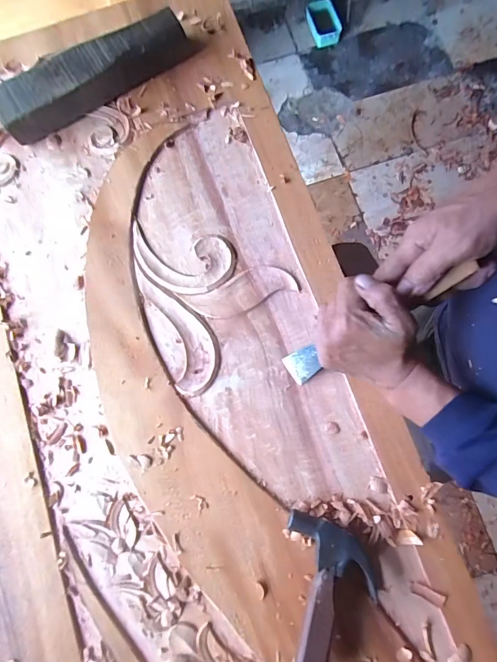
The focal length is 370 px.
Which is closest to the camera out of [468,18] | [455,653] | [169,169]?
[455,653]

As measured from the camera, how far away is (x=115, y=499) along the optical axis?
418mm

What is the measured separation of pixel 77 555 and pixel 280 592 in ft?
0.736

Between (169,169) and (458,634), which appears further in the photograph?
(169,169)

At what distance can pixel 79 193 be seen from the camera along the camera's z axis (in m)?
0.513

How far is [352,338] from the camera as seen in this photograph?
34.0 cm

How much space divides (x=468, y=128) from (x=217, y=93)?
1.425 metres

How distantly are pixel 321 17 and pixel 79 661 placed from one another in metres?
2.113

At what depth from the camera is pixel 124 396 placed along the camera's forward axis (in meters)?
0.442

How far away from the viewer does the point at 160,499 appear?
41.0 cm

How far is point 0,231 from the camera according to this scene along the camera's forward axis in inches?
20.17

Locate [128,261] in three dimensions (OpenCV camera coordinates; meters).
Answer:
(-0.144, -0.083, 0.484)

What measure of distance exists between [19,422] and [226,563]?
285mm

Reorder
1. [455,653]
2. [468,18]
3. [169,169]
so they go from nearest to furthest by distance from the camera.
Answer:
[455,653]
[169,169]
[468,18]

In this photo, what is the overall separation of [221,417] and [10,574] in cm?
27.3

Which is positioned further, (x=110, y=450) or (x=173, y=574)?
(x=110, y=450)

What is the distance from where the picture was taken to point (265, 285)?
0.457 m

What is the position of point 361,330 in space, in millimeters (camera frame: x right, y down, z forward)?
(107, 1, 336)

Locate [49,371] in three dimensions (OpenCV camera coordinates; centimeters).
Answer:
(-23.2, 5.1, 46.4)

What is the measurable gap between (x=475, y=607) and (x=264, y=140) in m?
0.598

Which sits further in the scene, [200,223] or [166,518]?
[200,223]

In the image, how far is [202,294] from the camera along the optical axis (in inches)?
18.33

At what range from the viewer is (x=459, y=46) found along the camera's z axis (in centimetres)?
156.9
